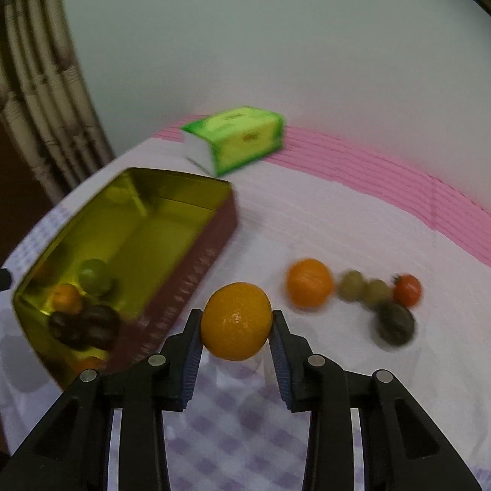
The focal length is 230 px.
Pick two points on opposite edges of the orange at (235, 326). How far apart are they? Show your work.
Physical size ≈ 4.0 cm
Endpoints: (226, 360), (247, 283)
Apparent size = sqrt((247 - 226)^2 + (360 - 283)^2) = 80 px
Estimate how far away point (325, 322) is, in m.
0.179
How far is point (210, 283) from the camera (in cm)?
21.6
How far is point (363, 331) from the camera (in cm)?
16.8
